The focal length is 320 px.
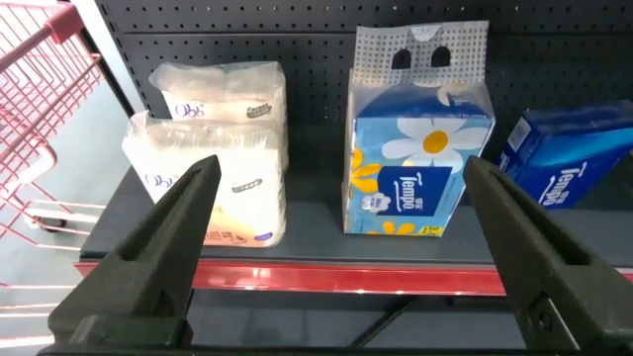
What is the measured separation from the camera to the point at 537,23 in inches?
18.41

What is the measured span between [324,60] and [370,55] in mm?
215

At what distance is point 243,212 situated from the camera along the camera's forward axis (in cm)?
38.6

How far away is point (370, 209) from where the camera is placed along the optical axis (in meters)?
0.406

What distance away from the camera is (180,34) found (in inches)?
19.74

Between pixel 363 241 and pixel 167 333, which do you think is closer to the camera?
pixel 167 333

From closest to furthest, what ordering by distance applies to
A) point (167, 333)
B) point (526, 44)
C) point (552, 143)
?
point (167, 333) < point (552, 143) < point (526, 44)

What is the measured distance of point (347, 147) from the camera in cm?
37.4

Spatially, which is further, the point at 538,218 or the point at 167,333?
the point at 538,218

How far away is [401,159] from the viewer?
0.346m

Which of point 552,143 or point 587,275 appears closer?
point 587,275

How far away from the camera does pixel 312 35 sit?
0.493m

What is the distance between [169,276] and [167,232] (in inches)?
0.44

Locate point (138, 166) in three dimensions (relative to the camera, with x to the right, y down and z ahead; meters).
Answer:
(-0.191, -0.012, 0.347)

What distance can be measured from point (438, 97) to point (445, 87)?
17 mm

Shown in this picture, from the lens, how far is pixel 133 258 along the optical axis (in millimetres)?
80

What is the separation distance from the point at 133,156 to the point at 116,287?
317 millimetres

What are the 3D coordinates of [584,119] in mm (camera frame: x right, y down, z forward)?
(315, -70, 386)

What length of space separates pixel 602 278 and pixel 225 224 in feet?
1.233

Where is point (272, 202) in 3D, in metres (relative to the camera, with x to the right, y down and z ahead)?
(-0.053, 0.029, 0.388)

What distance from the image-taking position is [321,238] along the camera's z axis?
1.480ft

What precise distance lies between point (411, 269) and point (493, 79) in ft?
1.127

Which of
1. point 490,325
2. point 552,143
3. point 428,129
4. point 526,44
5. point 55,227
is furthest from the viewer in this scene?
point 55,227
